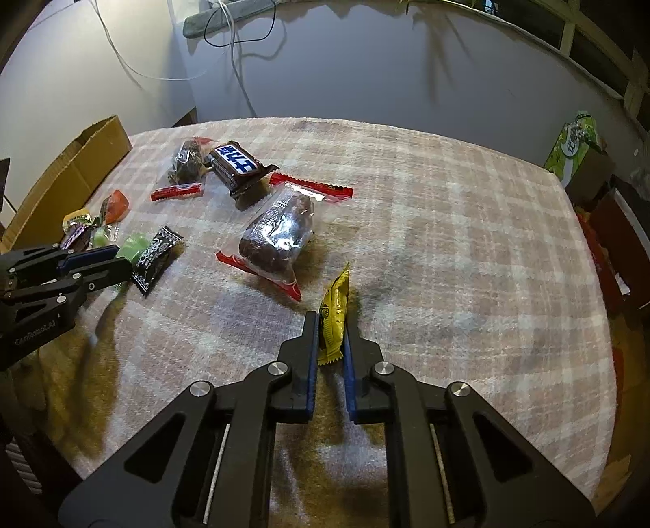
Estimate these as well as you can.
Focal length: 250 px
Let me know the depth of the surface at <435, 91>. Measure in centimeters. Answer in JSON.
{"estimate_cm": 48.2}
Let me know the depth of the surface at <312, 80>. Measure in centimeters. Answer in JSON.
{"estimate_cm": 53.4}
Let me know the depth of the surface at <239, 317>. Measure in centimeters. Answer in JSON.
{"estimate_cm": 13.3}
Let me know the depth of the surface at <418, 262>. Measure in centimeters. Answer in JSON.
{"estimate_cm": 14.8}
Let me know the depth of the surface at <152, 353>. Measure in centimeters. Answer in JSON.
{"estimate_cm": 11.8}
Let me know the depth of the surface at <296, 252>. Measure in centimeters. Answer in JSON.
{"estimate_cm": 12.7}
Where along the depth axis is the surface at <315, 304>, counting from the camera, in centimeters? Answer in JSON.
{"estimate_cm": 13.6}
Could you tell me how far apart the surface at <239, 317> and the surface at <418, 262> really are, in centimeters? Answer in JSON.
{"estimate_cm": 11.1}
